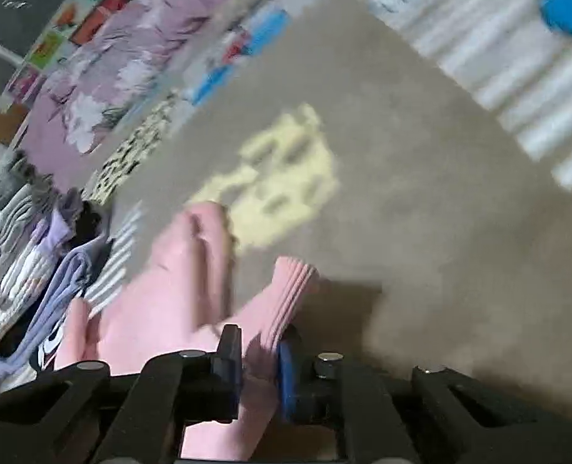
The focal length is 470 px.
1. which is nearer, the spot at (132, 212) or the spot at (511, 14)
the spot at (511, 14)
2. the spot at (133, 40) further from lens than the spot at (39, 241)
True or false?
true
3. How far does the spot at (352, 153) lie from the point of view of this shot?
0.251 metres
